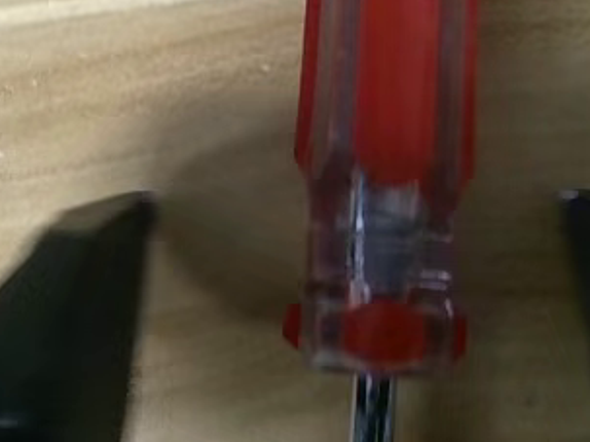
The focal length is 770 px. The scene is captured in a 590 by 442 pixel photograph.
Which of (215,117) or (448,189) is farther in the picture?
(215,117)

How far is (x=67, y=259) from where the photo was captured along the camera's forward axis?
7.9cm

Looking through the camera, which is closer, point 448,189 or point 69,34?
point 448,189

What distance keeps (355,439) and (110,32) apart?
0.07 metres

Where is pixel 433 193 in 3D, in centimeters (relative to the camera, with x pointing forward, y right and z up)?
(9.4, 1.7, 0.3)

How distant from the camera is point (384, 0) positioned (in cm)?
9.3

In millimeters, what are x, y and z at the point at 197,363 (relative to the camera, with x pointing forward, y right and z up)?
(111, -14, -20)

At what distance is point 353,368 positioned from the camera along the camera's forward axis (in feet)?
0.30

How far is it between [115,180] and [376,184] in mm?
46

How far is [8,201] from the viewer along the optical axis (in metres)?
0.12

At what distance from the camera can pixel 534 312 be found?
106 millimetres

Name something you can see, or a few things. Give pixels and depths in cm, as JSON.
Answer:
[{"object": "red-handled screwdriver", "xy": [384, 30], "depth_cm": 9.3}]

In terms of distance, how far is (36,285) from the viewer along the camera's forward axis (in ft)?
0.25

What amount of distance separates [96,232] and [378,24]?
0.137ft

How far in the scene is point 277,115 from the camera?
0.379 feet

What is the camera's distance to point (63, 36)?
12.3 centimetres
